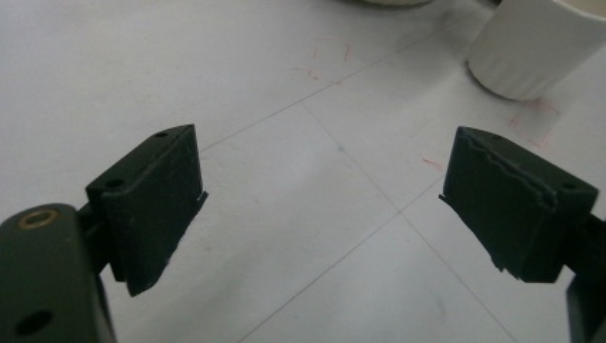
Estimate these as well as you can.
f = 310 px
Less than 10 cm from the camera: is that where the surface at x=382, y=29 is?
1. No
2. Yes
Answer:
1.
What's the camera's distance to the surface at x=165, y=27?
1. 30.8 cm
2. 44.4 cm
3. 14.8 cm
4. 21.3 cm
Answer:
4.
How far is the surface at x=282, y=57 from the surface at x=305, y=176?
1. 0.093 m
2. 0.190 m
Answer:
1.
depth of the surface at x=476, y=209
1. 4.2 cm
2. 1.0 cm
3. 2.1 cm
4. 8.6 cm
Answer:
4.
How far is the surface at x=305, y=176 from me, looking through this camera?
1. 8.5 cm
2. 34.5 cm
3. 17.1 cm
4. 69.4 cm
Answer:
3.
